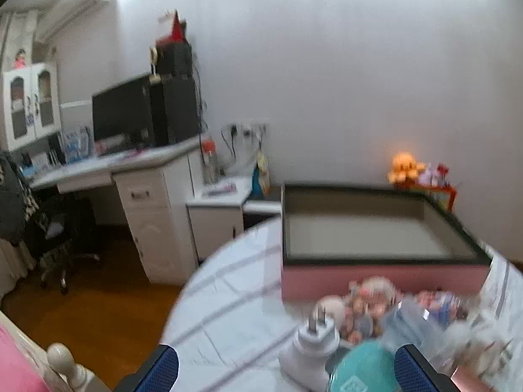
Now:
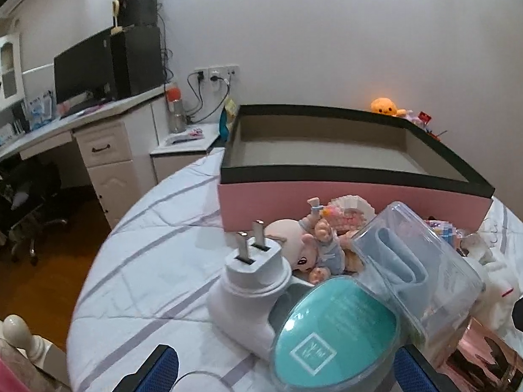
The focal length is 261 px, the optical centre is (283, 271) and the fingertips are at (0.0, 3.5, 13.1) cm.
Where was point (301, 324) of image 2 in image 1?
[346, 370]
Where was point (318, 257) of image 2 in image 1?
[354, 324]
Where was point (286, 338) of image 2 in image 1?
[336, 380]
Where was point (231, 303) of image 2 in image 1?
[300, 359]
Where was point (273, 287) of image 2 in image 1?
[329, 349]
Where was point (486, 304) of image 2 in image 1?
[473, 355]
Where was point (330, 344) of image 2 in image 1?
[364, 383]
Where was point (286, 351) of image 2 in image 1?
[336, 388]
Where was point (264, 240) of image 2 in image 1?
[324, 319]
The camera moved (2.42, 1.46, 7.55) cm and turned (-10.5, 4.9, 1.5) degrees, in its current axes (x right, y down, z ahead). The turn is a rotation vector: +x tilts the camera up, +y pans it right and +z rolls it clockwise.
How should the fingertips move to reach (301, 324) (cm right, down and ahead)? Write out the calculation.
Same point in image 1: (346, 370)
Lens distortion: too large to triangulate
Estimated depth: about 12.2 cm
Right of the camera = (x - centre x) * depth / focal length = (301 - 283) * 12.2 / 261 = 0.8 cm
Down from the camera = (y - centre y) * depth / focal length = (324 - 271) * 12.2 / 261 = 2.5 cm
Offset = (right, down, depth) - fingertips = (0.8, 2.5, 12.2) - (0.0, 3.5, 13.1) = (0.8, -1.0, -0.9) cm
If I closed now, would that point be between the fingertips? maybe
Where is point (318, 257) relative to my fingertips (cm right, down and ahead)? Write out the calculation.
Same point in image 1: (354, 324)
Lens distortion: too large to triangulate
Estimated depth: about 17.9 cm
Right of the camera = (x - centre x) * depth / focal length = (318 - 283) * 17.9 / 261 = 2.4 cm
Down from the camera = (y - centre y) * depth / focal length = (257 - 271) * 17.9 / 261 = -1.0 cm
Offset = (right, down, depth) - fingertips = (2.4, -1.0, 17.9) - (0.0, 3.5, 13.1) = (2.4, -4.5, 4.8) cm
If I closed now, would that point be between the fingertips? no
